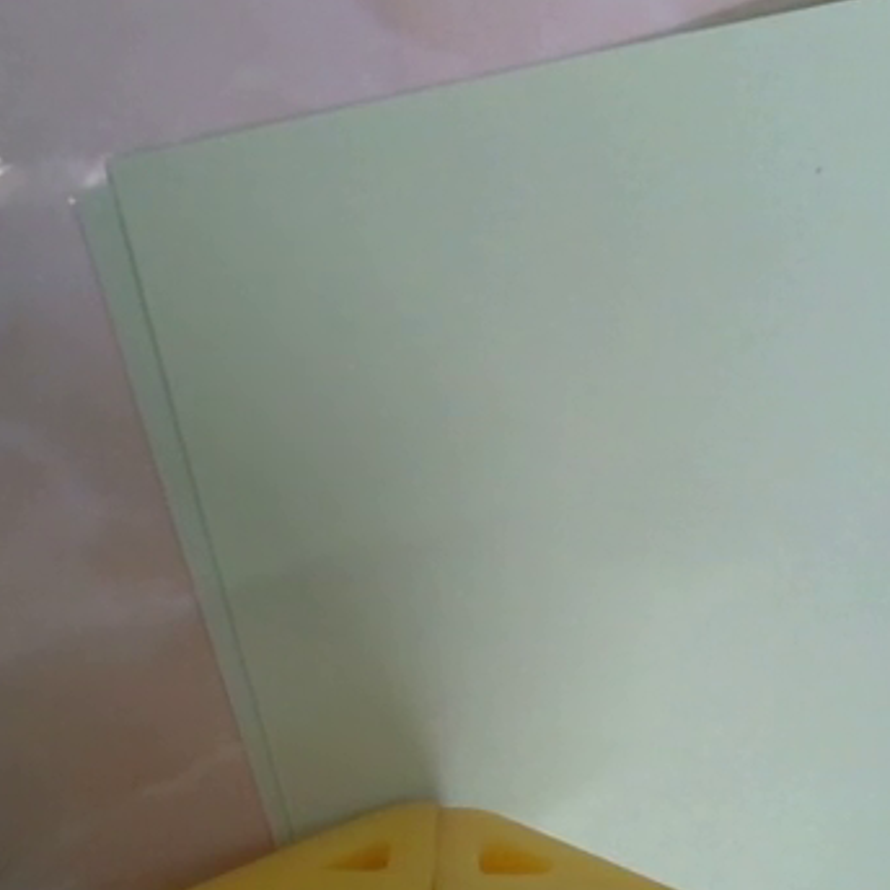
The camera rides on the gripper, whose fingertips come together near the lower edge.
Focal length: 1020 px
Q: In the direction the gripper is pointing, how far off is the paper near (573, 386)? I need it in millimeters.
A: 11 millimeters
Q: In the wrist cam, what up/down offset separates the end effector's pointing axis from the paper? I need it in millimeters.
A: 42 millimeters up
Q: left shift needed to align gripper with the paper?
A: Nope
